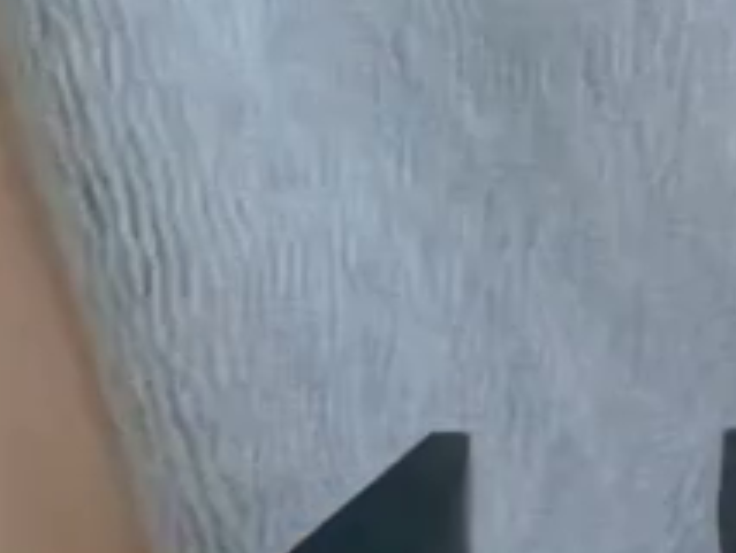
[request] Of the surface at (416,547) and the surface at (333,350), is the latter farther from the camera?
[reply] Yep
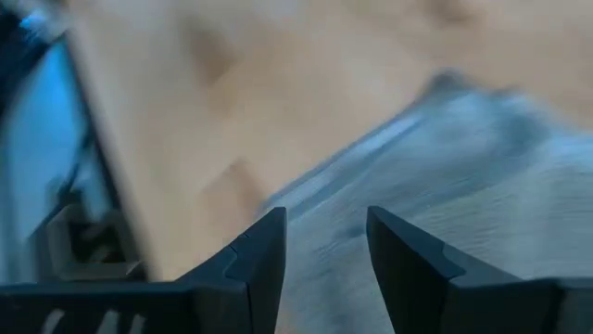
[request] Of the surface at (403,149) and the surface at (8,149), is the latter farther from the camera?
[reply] Yep
